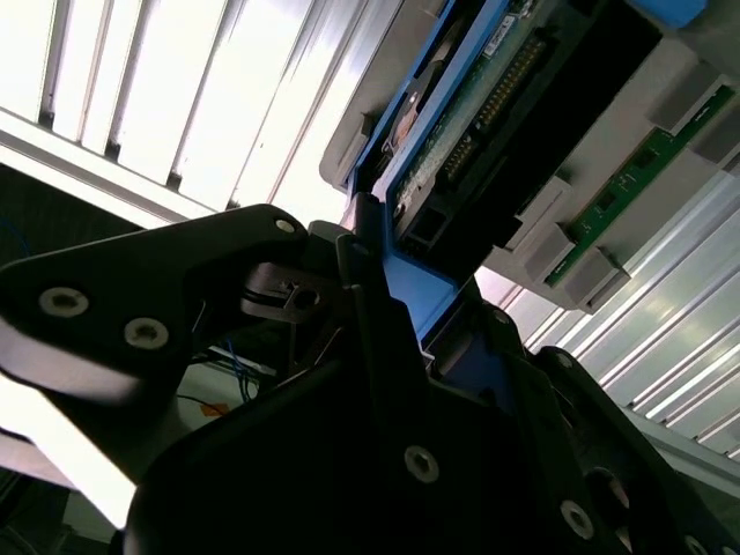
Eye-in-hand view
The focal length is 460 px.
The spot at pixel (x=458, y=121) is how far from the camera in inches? Somewhere near 4.8 inches.
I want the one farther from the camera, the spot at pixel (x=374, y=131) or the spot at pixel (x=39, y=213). The spot at pixel (x=39, y=213), by depth.
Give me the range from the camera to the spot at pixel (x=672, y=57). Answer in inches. Roughly 9.4 inches.
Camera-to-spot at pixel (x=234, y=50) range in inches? I'd say 9.8 inches.
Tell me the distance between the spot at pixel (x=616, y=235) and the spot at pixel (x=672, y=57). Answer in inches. Close to 4.1 inches.
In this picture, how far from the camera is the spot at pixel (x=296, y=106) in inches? Around 10.4 inches.
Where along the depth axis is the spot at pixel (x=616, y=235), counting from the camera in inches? 11.5 inches from the camera.
